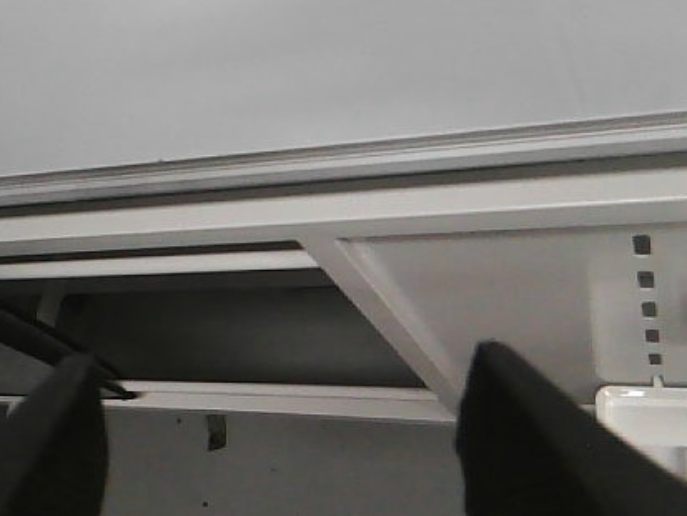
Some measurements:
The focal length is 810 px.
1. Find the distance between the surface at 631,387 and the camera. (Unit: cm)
About 57.3 cm.
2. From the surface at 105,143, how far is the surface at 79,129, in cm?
About 1.3 cm.
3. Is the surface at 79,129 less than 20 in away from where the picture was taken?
Yes.
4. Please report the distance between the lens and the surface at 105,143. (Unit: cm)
About 32.8 cm.
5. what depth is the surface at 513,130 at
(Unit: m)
About 0.288 m.
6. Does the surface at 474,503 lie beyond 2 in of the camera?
Yes.
